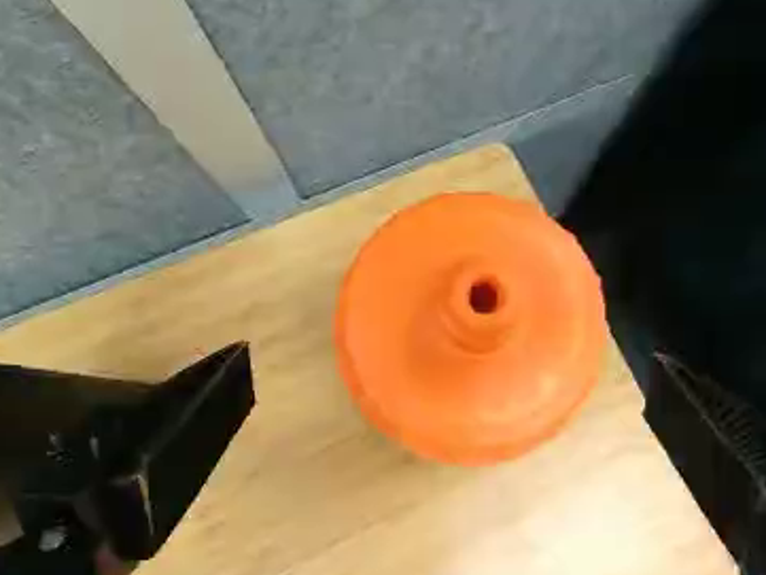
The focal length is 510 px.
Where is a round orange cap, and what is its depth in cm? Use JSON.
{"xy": [472, 338], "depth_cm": 10.8}
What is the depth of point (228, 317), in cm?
31.9
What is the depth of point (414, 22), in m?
0.27
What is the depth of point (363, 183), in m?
0.40
